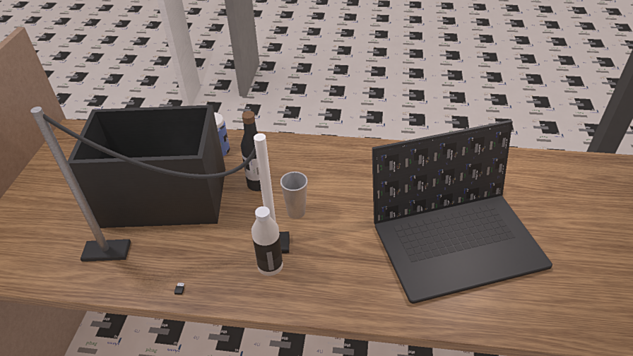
Q1. How far is the bottle located at (266,243) from where the picture was taken?
A1. 1.09 m.

Q2. So is the surface at (250,56) further from the camera than 1 m, would you say? True or false?
A2. True.

Q3. What's the distance from my viewpoint to the laptop located at (451,212)?
A3. 1.28 m.

Q4. How much is the distance from the cup located at (294,196) to the surface at (277,300)?
A4. 0.25 m.

Q5. Taking depth into account, what's the distance between the laptop located at (451,212) and the surface at (208,208)?
A5. 0.60 m.

Q6. the cup located at (294,196) or the surface at (265,152) nearer to camera
A6. The surface at (265,152).

Q7. The surface at (217,108) is it farther from camera than the surface at (277,300)? True or false?
A7. True.

Q8. Need depth of the surface at (102,239) from the camera.
A8. 1.19 m.

